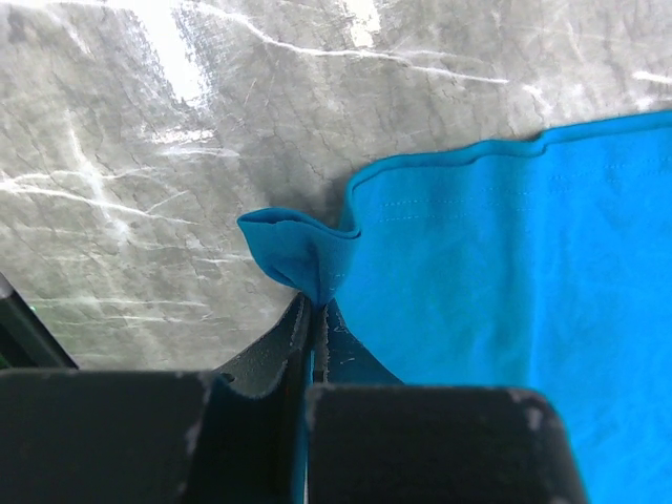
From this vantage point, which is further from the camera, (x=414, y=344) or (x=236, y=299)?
(x=414, y=344)

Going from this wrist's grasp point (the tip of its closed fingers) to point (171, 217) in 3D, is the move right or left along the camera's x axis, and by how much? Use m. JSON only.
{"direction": "left", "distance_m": 0.055}

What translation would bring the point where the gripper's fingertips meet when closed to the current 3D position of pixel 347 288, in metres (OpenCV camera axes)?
(0.011, -0.003, 0.027)

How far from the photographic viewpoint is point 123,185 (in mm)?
147

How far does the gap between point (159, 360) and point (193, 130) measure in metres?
0.105

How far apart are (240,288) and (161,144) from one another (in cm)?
6.4

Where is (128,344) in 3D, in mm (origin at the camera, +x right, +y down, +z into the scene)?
(-90, 40, 179)

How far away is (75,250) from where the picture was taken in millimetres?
156

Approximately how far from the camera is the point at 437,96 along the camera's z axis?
145 millimetres

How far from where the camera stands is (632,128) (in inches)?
6.22

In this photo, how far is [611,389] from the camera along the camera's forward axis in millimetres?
226

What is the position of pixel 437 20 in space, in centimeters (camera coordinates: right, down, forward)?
(3.4, -7.7, 13.4)

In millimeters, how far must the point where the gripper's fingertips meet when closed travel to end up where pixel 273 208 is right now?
40

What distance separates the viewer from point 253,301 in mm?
176

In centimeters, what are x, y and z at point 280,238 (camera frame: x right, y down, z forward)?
(-2.0, -0.6, 15.2)

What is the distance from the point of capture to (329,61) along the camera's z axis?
13.6 centimetres

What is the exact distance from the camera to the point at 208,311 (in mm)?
175

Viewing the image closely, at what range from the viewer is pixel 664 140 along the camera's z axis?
0.161 m

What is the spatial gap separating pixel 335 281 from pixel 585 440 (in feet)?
0.667

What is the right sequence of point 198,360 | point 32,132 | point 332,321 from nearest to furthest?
point 332,321
point 32,132
point 198,360

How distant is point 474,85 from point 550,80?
0.029 metres

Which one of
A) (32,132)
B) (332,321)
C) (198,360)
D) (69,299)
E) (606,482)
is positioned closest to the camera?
(332,321)

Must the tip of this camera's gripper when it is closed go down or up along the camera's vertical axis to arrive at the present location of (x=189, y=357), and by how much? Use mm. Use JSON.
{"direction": "down", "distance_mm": 29}

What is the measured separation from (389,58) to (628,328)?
180 millimetres

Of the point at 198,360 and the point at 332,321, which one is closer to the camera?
the point at 332,321

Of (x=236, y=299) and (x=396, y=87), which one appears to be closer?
(x=396, y=87)

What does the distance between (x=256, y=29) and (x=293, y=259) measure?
0.078 metres
